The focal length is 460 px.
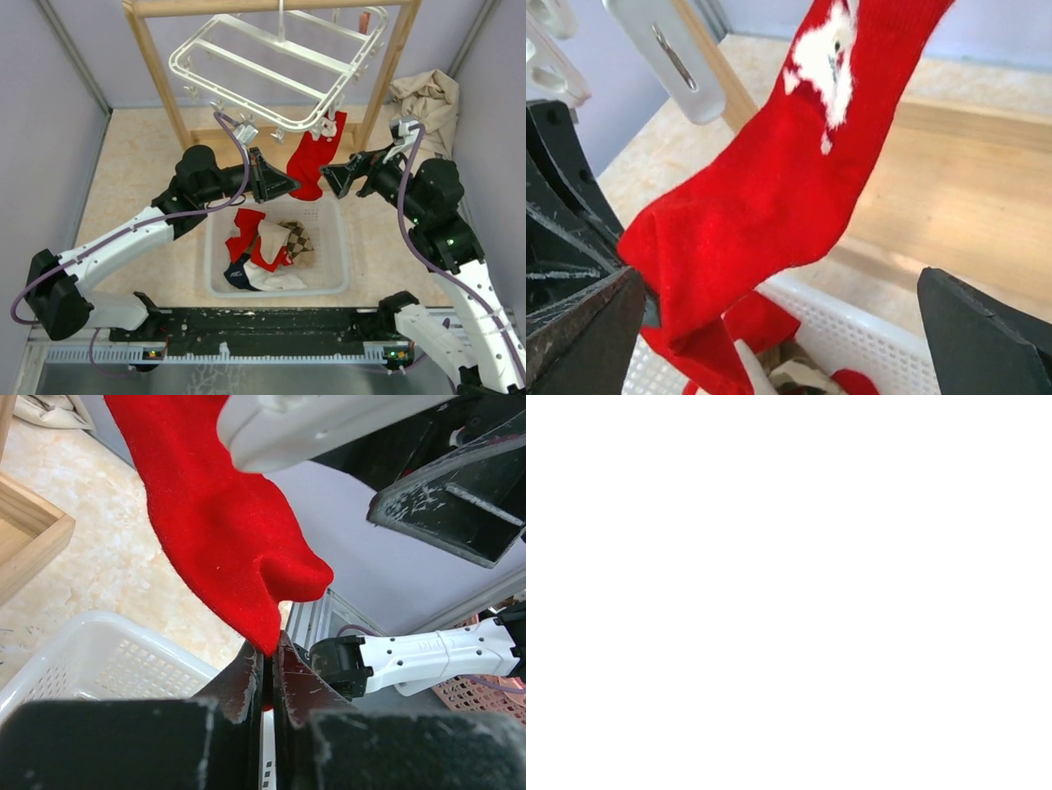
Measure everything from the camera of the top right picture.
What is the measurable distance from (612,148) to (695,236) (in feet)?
2.57

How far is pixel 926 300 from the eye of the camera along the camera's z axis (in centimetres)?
14.0

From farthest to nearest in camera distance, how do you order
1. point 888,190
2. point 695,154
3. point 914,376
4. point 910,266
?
point 695,154, point 888,190, point 910,266, point 914,376

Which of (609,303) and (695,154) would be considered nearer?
(609,303)

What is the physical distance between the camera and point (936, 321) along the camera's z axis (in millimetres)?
131

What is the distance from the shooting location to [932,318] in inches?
5.27

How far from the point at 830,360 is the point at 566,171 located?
0.35 metres

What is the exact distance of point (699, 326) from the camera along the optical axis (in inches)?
7.26

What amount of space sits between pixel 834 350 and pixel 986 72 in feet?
1.49

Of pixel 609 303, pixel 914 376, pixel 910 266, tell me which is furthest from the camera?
pixel 910 266

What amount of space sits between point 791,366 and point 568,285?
0.23 m

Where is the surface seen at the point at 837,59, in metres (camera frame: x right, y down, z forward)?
(0.017, -0.047, 0.161)

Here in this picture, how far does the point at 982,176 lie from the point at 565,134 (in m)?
0.47

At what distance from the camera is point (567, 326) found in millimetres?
97

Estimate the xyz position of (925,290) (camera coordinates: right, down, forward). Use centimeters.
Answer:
(4.2, 2.8, 14.1)

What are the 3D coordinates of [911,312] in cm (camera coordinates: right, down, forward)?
(13.2, 12.3, 49.5)

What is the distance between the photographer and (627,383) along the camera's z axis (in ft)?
1.60

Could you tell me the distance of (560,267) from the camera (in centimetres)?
22.0

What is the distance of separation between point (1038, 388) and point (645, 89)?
3.107 ft

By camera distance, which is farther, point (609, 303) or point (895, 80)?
point (895, 80)

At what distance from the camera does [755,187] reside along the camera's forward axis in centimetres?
19.3

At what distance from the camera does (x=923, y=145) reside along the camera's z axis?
0.61 metres

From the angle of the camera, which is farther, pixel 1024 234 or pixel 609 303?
pixel 1024 234
